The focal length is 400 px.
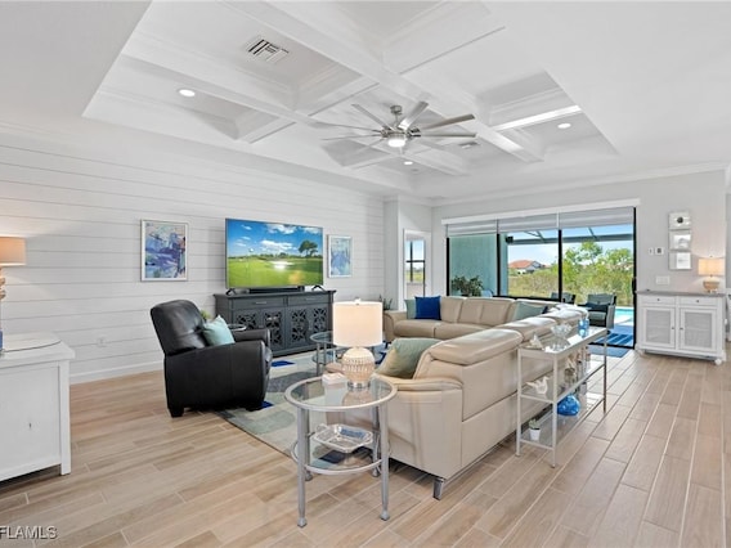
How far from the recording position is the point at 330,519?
6.91ft

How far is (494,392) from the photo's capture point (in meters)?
2.64

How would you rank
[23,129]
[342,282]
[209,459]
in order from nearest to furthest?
[209,459] → [23,129] → [342,282]

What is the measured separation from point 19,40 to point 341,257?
5.03 m

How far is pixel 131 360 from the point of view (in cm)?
492

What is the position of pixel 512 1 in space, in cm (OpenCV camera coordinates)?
(82, -152, 221)

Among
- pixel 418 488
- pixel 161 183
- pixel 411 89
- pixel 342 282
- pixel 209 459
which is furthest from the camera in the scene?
pixel 342 282

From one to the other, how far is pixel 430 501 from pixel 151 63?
364cm

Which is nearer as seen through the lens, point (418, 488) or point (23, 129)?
point (418, 488)

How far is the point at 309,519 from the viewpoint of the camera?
2.11m

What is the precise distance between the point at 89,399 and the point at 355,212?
486 centimetres

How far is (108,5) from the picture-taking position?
2.26 metres

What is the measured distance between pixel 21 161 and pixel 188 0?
9.50 ft

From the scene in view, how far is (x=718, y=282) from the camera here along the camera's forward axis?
5.31m

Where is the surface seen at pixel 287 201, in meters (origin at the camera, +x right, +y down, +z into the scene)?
(-1.21, -1.14, 6.35)

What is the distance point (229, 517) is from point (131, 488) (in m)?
0.75

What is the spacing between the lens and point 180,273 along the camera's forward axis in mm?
5245

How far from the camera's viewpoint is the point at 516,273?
307 inches

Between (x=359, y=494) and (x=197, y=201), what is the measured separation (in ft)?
14.4

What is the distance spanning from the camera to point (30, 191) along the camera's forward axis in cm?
428

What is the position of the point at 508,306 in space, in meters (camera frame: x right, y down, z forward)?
(2.09, 0.48, 5.78)

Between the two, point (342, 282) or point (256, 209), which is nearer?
point (256, 209)

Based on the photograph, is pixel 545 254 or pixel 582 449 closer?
pixel 582 449
